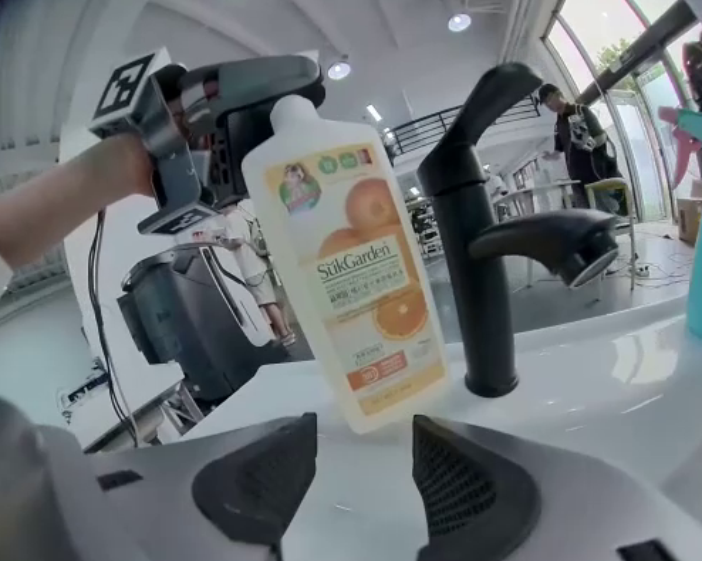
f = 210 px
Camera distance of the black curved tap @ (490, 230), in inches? 4.0 in.
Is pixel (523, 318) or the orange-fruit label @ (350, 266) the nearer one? The orange-fruit label @ (350, 266).
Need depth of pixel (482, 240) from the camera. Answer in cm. 11.0 cm.
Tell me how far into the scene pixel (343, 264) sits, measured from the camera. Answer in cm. 13.8 cm.
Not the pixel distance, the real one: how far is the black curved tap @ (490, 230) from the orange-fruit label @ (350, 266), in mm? 85 mm.
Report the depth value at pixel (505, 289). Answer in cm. 12.6 cm.
